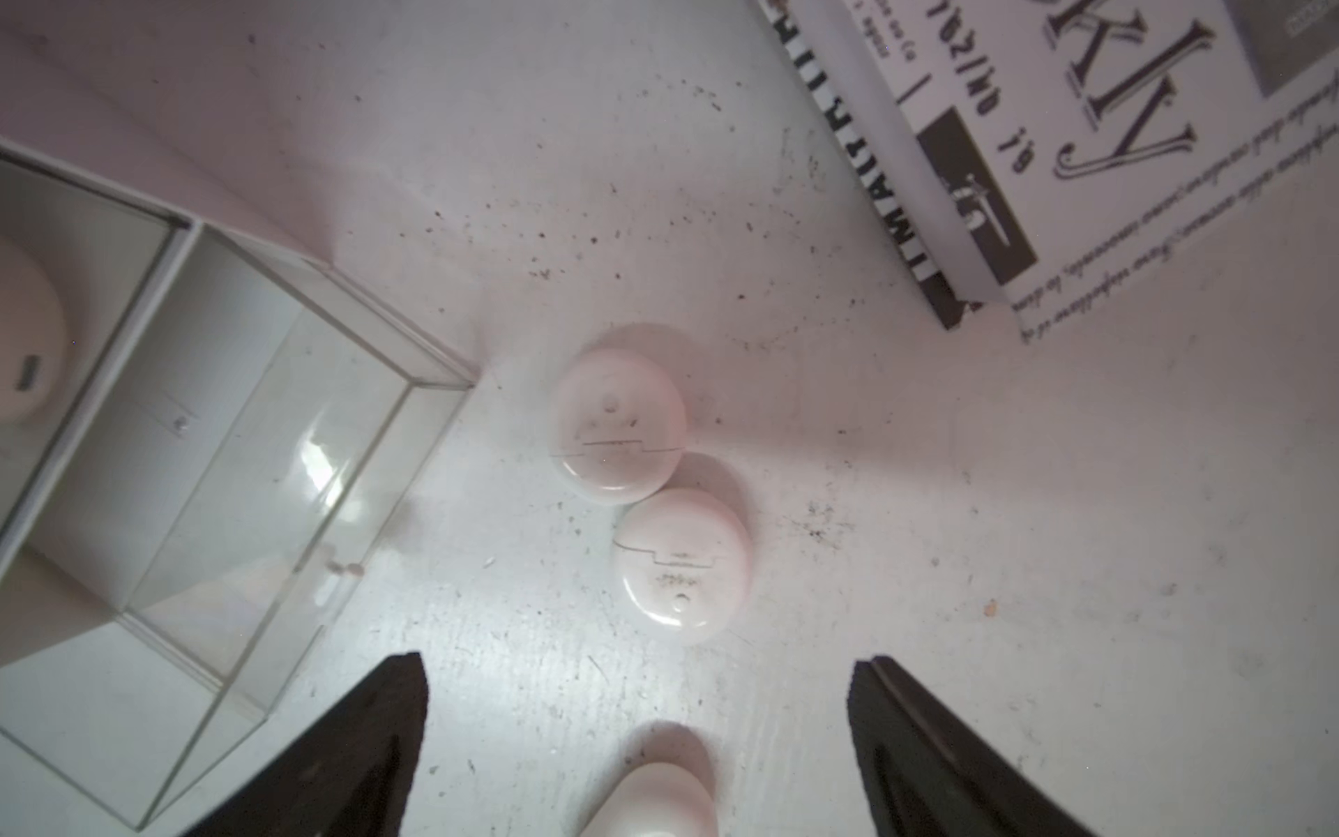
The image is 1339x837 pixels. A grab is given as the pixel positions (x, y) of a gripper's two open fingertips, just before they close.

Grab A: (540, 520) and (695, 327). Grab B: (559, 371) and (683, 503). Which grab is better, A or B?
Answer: A

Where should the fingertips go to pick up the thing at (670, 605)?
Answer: [[573, 531], [727, 446]]

